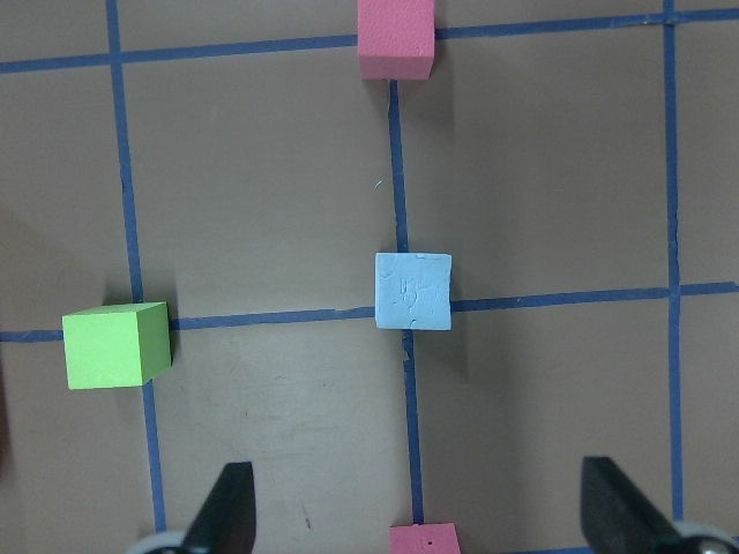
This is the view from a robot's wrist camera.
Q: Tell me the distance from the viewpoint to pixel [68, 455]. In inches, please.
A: 19.4 in
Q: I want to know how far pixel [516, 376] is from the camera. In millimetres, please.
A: 484 mm
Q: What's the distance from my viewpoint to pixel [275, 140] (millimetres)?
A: 470 mm
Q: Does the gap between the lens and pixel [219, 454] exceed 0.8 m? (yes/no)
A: no
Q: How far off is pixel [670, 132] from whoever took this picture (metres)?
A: 0.467 m
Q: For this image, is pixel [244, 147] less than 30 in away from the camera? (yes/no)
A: yes
